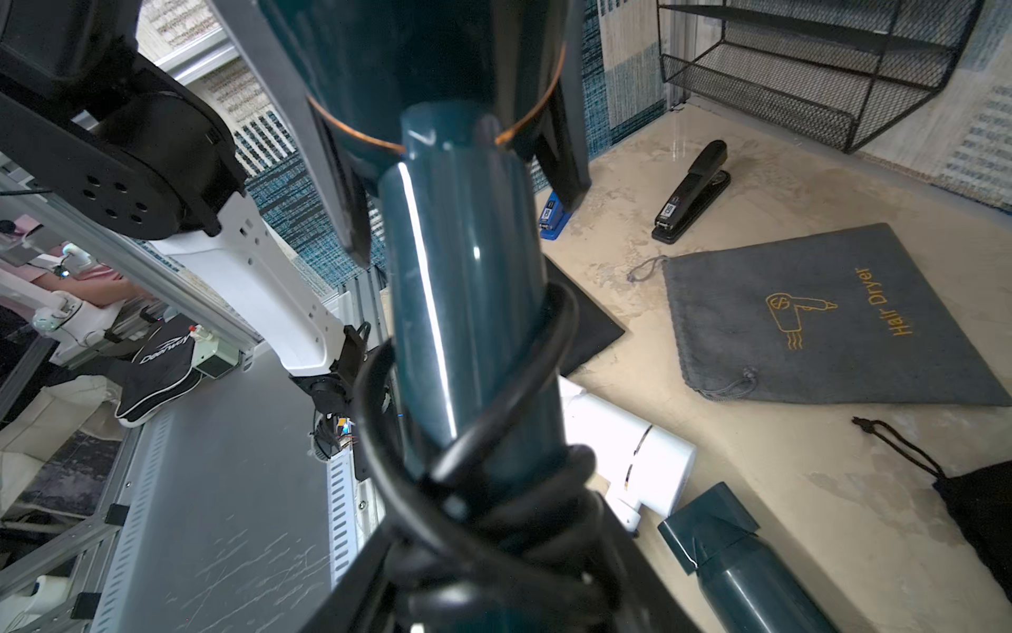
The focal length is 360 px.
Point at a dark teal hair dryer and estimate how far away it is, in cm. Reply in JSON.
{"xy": [753, 592], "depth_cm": 25.9}
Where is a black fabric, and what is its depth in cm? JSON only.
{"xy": [599, 331], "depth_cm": 47.5}
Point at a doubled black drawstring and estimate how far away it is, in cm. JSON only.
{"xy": [862, 423], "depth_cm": 33.5}
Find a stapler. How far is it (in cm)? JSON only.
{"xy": [708, 179], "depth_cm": 52.2}
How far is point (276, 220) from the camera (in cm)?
64.6
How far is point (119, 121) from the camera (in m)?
0.236
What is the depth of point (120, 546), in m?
0.570
